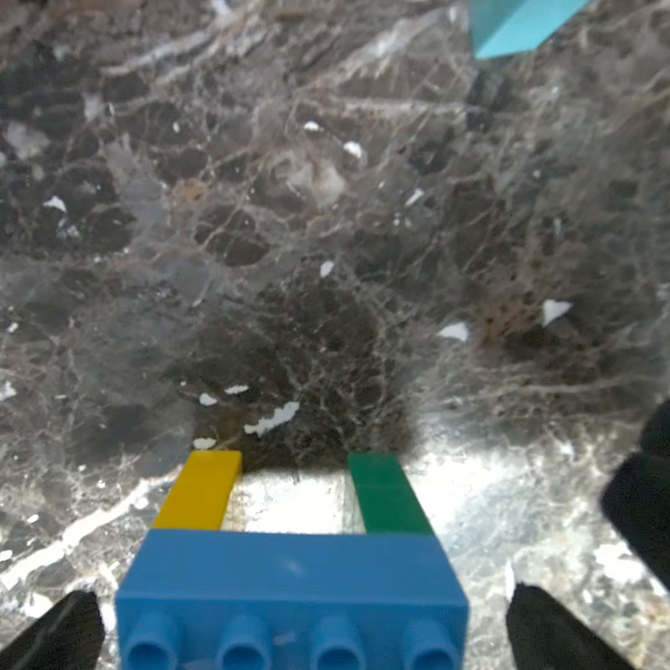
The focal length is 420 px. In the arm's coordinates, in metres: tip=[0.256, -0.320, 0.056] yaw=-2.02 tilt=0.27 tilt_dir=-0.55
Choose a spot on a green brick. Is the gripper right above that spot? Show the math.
Green brick: pixel (390, 497)
Spot straight below the gripper: (298, 605)
Offset right in the picture: about 0.024 m
Offset up in the picture: about 0.017 m
Picture right, in the arm's axes = (cos(yaw), sin(yaw)) = (cos(-2.02), sin(-2.02)) = (-0.434, -0.901)
Picture up, in the arm's axes = (-sin(yaw), cos(yaw)) = (0.901, -0.434)
Move = offset right * picture right + offset up * picture up = 0.024 * (-0.434, -0.901) + 0.017 * (0.901, -0.434) = (0.005, -0.029) m
New position = tip + move = (0.256, -0.320) + (0.005, -0.029) = (0.261, -0.349) m
Length of the move = sqrt(0.005^2 + (-0.029)^2) = 0.029 m
Lined up (within 0.02 m)? 0.029 >= 0.02, so no
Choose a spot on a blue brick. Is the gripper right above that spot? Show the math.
Blue brick: pixel (293, 574)
Spot straight below the gripper: (298, 605)
Offset right in the picture: about -0.002 m
Offset up in the picture: about 0.017 m
Picture right, in the arm's axes = (cos(yaw), sin(yaw)) = (cos(-2.02), sin(-2.02)) = (-0.434, -0.901)
Picture up, in the arm's axes = (-sin(yaw), cos(yaw)) = (0.901, -0.434)
Move = offset right * picture right + offset up * picture up = -0.002 * (-0.434, -0.901) + 0.017 * (0.901, -0.434) = (0.016, -0.006) m
New position = tip + move = (0.256, -0.320) + (0.016, -0.006) = (0.272, -0.326) m
Length of the move = sqrt(0.016^2 + (-0.006)^2) = 0.017 m
Lined up (within 0.02 m)? 0.017 < 0.02, so yes
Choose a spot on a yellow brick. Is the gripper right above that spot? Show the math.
Yellow brick: pixel (197, 489)
Spot straight below the gripper: (298, 605)
Offset right in the picture: about -0.026 m
Offset up in the picture: about 0.019 m
Picture right, in the arm's axes = (cos(yaw), sin(yaw)) = (cos(-2.02), sin(-2.02)) = (-0.434, -0.901)
Picture up, in the arm's axes = (-sin(yaw), cos(yaw)) = (0.901, -0.434)
Move = offset right * picture right + offset up * picture up = -0.026 * (-0.434, -0.901) + 0.019 * (0.901, -0.434) = (0.028, 0.015) m
New position = tip + move = (0.256, -0.320) + (0.028, 0.015) = (0.284, -0.305) m
Length of the move = sqrt(0.028^2 + 0.015^2) = 0.032 m
Lined up (within 0.02 m)? 0.032 >= 0.02, so no
